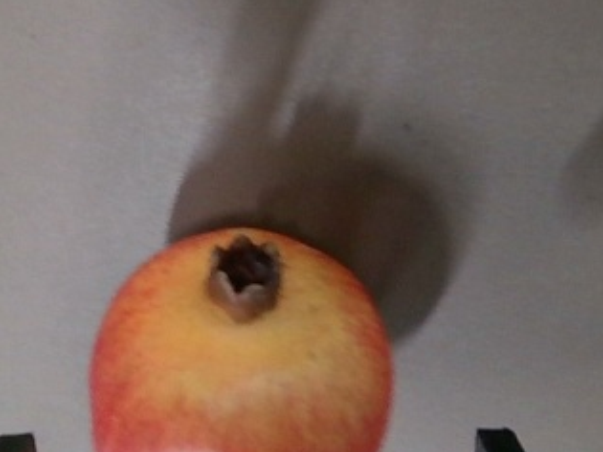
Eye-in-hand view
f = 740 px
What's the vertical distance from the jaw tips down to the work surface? The drop is 5.6 centimetres.
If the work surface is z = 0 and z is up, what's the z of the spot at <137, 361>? Its height is 5.7 centimetres.
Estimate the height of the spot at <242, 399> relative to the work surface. It's 6.1 centimetres up.
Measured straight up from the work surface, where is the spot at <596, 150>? It's 0.0 centimetres up.
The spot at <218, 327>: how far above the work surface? Its height is 4.9 centimetres.
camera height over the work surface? It's 15.8 centimetres up.
